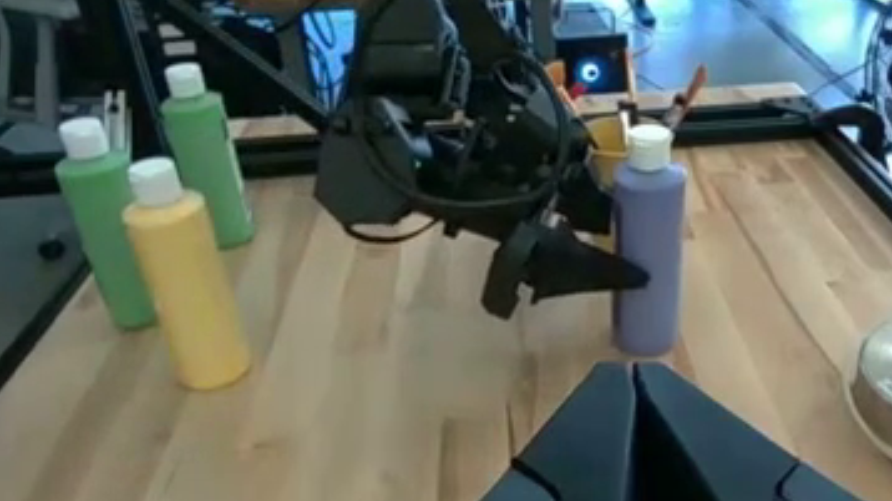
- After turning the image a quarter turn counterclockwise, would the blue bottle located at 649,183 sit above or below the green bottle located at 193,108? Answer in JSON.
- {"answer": "above"}
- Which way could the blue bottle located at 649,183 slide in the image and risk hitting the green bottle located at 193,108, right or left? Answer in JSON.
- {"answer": "left"}
